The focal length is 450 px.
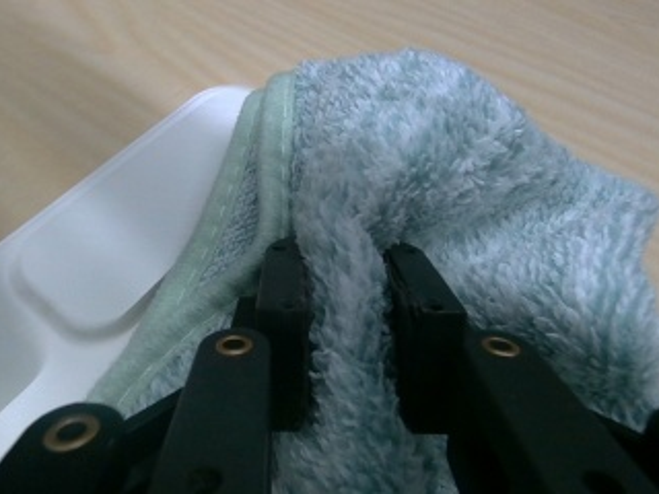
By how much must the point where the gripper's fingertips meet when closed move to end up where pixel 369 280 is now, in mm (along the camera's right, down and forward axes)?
(7, -2, -23)

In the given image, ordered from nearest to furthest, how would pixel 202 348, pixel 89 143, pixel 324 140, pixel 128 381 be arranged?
1. pixel 202 348
2. pixel 128 381
3. pixel 324 140
4. pixel 89 143

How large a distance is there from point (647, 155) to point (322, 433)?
174 mm

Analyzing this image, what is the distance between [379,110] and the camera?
0.404ft

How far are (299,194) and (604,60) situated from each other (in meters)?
0.184

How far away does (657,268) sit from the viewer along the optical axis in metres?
0.151

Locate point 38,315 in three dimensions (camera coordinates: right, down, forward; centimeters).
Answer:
(-7.6, 1.8, 11.0)

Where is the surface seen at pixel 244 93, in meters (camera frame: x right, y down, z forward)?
(-0.031, -0.055, 0.158)

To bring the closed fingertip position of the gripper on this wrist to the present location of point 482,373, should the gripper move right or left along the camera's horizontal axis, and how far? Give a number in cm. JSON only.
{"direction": "right", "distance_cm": 2.0}

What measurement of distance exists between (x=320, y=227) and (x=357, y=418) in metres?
0.040

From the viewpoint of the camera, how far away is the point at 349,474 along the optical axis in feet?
0.253

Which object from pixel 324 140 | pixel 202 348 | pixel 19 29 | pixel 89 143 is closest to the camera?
pixel 202 348

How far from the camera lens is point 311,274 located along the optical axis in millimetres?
93

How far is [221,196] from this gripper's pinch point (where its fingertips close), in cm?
3.8

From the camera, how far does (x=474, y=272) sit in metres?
0.106

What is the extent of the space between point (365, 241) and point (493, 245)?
1.42 inches

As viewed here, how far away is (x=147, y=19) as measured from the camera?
0.197 m

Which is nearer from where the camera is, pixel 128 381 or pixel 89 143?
pixel 128 381

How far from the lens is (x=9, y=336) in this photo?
10.9 centimetres

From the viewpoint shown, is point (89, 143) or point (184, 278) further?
point (89, 143)

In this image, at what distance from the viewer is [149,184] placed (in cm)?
13.1

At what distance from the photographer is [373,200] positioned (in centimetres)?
10.1

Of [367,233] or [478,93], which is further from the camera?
[478,93]

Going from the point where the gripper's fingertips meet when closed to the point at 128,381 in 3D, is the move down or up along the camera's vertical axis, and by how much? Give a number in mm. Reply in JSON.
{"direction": "down", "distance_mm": 20}

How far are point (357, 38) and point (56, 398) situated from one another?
0.183 meters

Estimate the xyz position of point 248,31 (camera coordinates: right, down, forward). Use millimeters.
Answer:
(-37, -97, 199)

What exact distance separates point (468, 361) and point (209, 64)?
16.5cm
